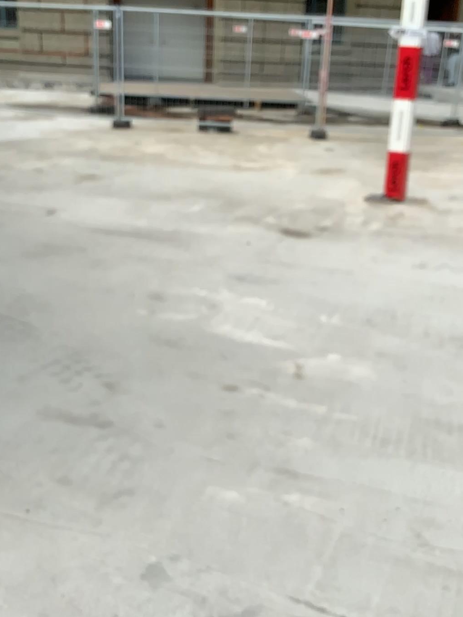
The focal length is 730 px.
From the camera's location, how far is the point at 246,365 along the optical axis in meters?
3.48

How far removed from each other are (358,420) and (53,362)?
1416 mm

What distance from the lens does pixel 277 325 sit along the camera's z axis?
400 cm

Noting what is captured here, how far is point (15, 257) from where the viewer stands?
4886 mm

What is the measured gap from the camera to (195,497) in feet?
7.98

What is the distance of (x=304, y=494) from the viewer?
2480 millimetres

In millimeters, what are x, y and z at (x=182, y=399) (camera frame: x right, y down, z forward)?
(-210, 389, 3121)

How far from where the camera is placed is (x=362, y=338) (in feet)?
12.7

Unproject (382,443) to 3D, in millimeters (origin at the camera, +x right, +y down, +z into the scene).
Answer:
(586, 525, 2833)

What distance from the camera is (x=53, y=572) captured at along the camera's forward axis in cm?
204

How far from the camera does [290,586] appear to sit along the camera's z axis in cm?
204

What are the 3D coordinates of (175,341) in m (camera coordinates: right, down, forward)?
(-0.28, 0.17, 3.71)

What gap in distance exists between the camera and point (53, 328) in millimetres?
3782

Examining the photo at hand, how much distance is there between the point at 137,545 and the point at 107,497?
0.88 ft
